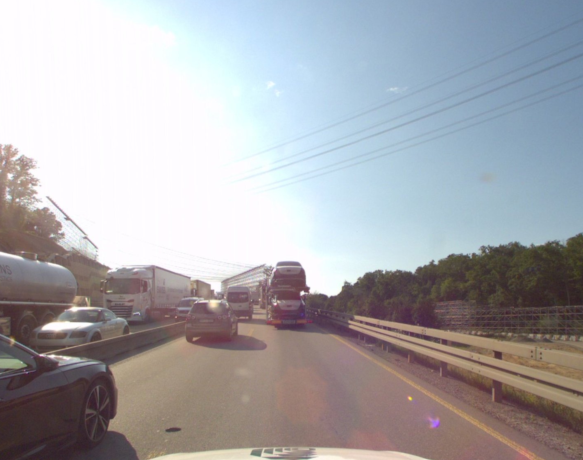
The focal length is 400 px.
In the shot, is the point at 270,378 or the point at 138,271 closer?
the point at 270,378

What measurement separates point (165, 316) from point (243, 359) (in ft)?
71.8

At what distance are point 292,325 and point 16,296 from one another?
14.7 meters

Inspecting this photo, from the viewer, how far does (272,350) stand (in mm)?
11849

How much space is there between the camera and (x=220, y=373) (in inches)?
310

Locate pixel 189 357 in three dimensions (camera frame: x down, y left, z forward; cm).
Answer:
(339, 277, 1028)

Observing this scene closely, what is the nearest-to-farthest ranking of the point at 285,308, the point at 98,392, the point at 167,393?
the point at 98,392 → the point at 167,393 → the point at 285,308

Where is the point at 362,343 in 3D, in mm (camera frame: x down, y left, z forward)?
(4018, -2568, 13874)

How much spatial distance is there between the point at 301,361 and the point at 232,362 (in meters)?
1.76

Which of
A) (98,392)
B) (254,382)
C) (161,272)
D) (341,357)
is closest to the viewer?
(98,392)

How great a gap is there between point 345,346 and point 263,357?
11.6 feet

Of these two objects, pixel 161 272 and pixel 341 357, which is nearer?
pixel 341 357

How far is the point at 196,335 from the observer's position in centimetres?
1416

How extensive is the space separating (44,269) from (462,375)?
14.9 m

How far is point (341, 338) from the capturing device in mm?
15384

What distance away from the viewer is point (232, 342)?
14324 mm

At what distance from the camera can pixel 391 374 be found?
309 inches

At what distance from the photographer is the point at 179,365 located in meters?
9.03

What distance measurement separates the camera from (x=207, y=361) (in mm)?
9649

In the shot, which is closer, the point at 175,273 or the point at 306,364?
the point at 306,364

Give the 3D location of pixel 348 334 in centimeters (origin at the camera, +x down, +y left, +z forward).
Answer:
(469, -259, 1766)

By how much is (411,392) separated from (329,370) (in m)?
2.40

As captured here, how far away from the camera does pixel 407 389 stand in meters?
6.48
